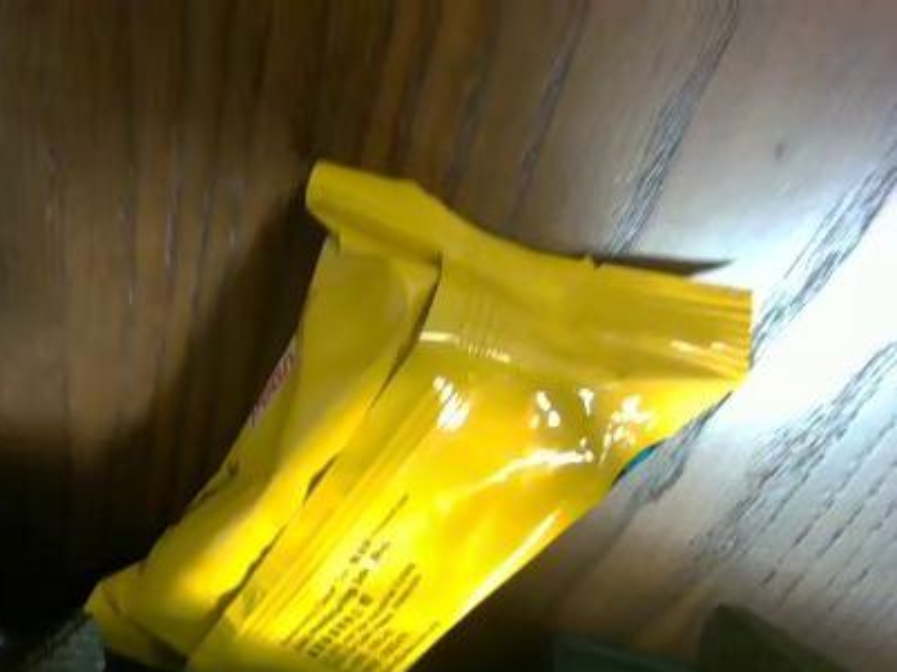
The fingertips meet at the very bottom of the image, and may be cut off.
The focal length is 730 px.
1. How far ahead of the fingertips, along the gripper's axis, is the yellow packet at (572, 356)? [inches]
0.7
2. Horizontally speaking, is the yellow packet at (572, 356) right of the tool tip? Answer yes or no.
yes
